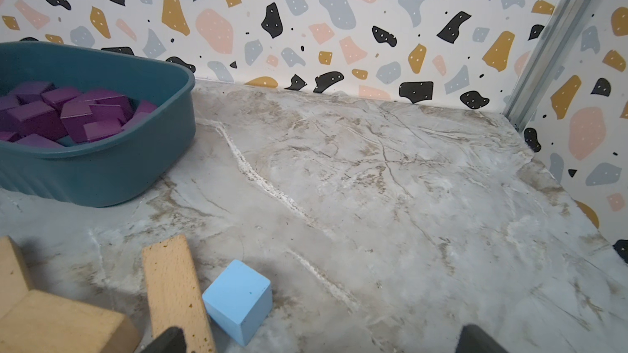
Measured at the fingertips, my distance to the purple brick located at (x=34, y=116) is 0.35 m.
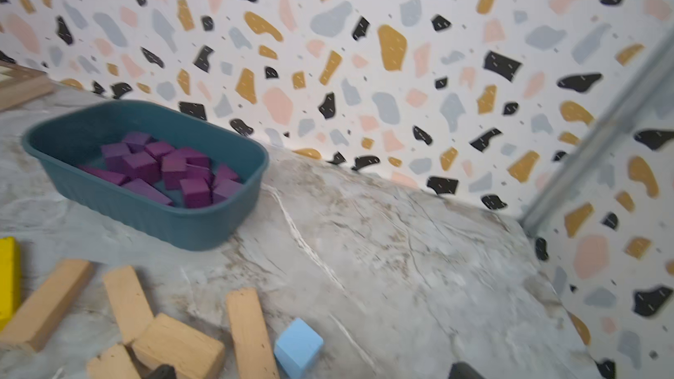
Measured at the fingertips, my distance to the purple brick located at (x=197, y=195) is 0.28 m.
